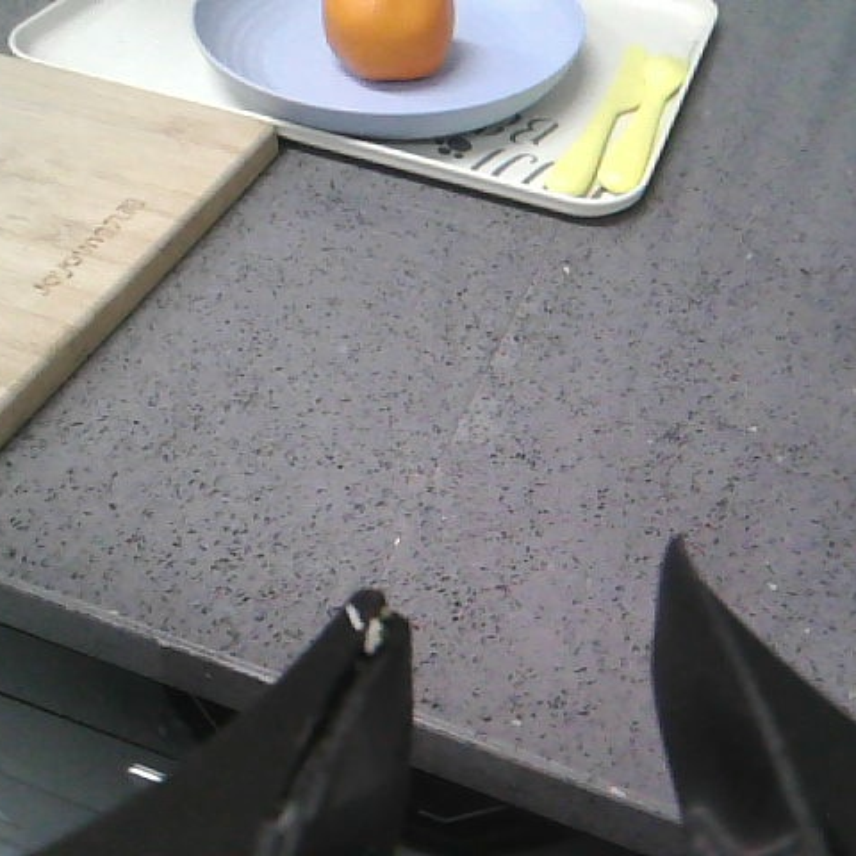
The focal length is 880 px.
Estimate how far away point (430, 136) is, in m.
0.474
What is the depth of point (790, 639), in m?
0.299
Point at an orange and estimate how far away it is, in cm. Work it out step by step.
Location: (386, 40)
Edge pixels: (327, 40), (450, 40)
Apparent size = 450 - 327 = 123 px
True size ≈ 6.9 cm
Distance from the camera = focal length * true size / apparent size = 880 * 6.9 / 123 = 49.4 cm
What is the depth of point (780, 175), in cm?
48.7
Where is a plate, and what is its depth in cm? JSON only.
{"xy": [512, 45], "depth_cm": 56.0}
